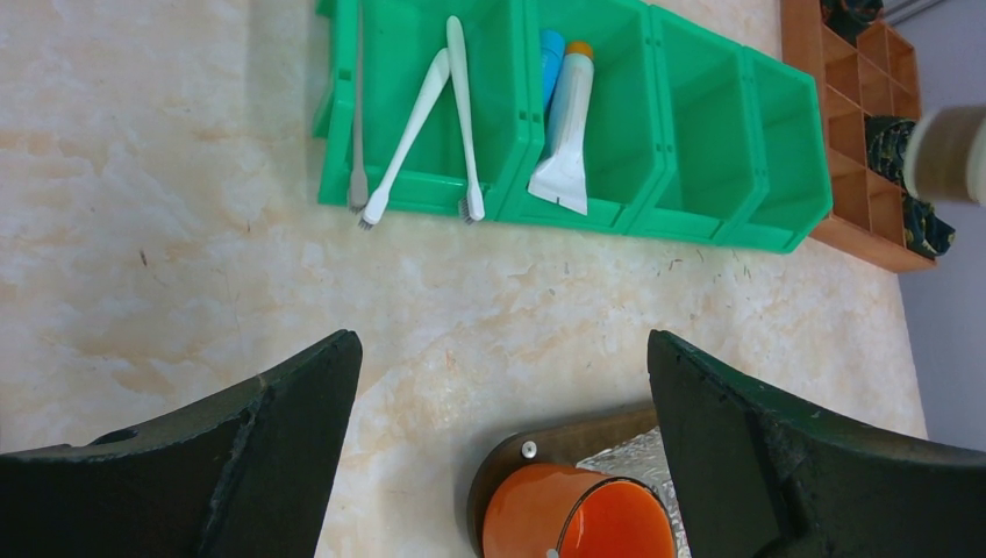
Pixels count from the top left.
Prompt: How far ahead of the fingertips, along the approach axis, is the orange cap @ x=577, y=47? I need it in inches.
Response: 13.4 in

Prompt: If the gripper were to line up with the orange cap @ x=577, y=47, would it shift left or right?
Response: right

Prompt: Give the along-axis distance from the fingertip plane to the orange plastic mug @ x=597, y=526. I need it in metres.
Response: 0.007 m

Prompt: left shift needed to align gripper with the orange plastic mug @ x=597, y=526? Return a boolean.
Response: false

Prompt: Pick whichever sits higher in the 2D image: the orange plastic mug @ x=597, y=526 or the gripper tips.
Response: the gripper tips

